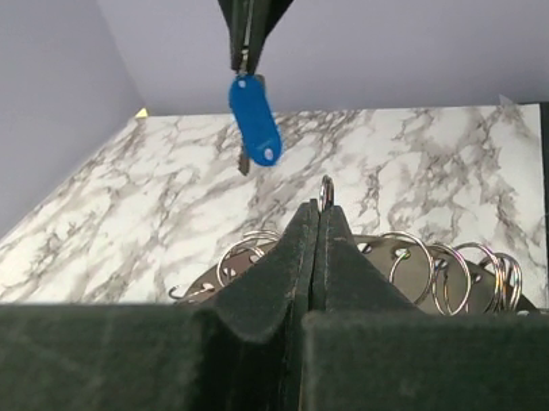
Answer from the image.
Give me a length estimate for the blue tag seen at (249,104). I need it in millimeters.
around 47 millimeters
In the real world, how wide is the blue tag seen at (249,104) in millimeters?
around 18 millimeters
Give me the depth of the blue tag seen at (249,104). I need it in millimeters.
around 260 millimeters
